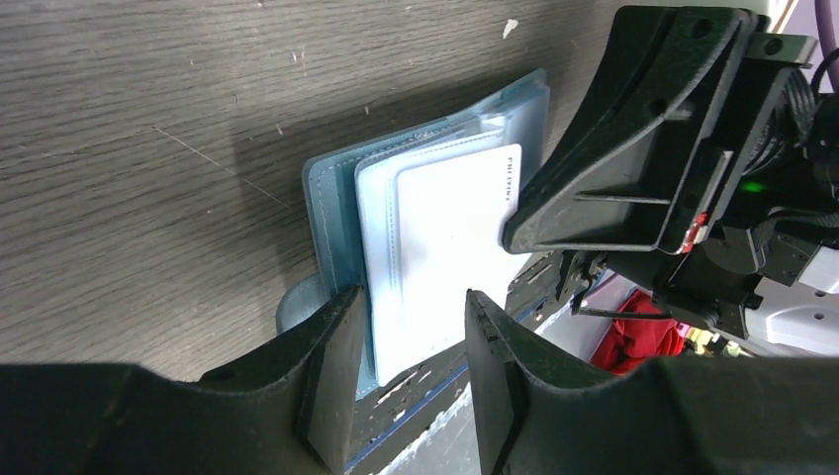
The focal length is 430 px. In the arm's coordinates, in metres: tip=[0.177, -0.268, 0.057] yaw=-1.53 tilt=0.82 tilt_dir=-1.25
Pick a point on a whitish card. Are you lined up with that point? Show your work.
Whitish card: at (449, 223)
Spot straight below the gripper: (397, 281)
Error right in the picture ~ 0.025 m
Error up in the picture ~ 0.015 m
Picture right, in the arm's axes = (cos(yaw), sin(yaw)) = (cos(-1.53), sin(-1.53)) = (0.041, -0.999)
Picture up, in the arm's axes = (-sin(yaw), cos(yaw)) = (0.999, 0.041)
Move = error right * picture right + error up * picture up = 0.025 * (0.041, -0.999) + 0.015 * (0.999, 0.041) = (0.016, -0.024) m
Goal = tip + move = (0.177, -0.268) + (0.016, -0.024) = (0.193, -0.292) m
Length of the move = sqrt(0.016**2 + (-0.024)**2) = 0.029 m
Lined up (within 0.02 m)? 0.029 >= 0.02, so no
